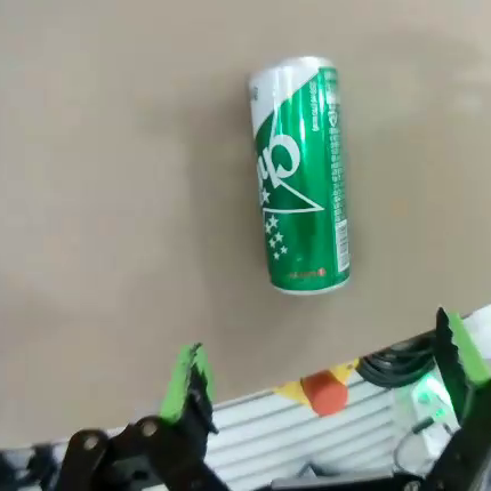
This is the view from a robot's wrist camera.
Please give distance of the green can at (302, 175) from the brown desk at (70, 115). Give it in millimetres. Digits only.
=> 144
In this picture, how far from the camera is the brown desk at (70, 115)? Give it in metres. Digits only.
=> 0.215
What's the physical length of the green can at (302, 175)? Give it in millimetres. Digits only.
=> 132
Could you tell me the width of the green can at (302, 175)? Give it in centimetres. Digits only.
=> 4.9
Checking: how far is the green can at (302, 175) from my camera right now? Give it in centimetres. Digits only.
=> 22.3
